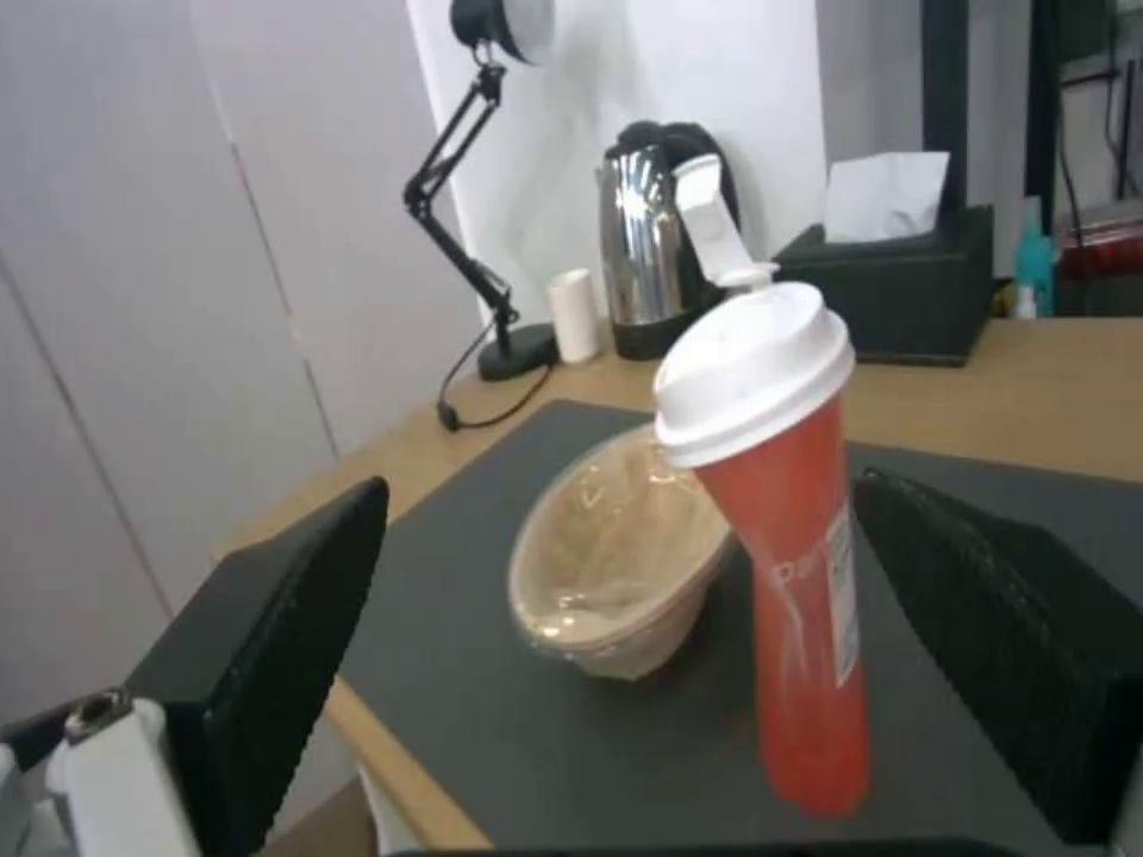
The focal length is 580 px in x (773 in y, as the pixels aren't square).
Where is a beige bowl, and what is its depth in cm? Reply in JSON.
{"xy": [620, 545], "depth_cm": 45.3}
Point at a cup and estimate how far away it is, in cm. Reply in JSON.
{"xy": [748, 388], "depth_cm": 20.9}
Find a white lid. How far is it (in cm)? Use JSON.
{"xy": [768, 355], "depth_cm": 20.7}
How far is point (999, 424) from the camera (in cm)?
50.1
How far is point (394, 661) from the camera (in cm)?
47.8
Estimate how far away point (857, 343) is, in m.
0.651
